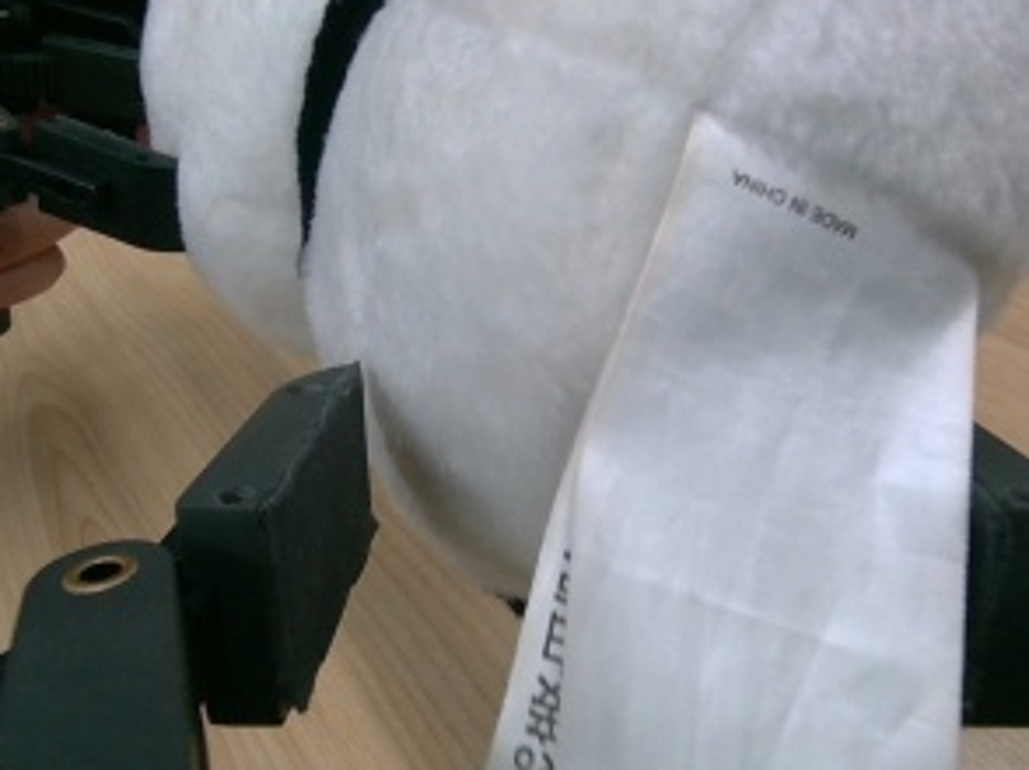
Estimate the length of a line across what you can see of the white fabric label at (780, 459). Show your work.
Real size ~ 3.4 cm
Endpoints: (571, 452), (970, 467)
Size in the image = sqrt((970 - 571)**2 + (467 - 452)**2) = 399 px
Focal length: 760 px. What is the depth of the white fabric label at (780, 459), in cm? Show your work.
Depth = focal length * real size / size in the image = 760 * 3.4 / 399 = 6.5 cm
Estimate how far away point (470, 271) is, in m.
0.108
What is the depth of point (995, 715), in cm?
7.2
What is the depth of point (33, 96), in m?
0.229
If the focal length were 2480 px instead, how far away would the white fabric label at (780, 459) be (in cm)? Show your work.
Depth = focal length * real size / size in the image = 2480 * 3.4 / 399 = 21.1 cm
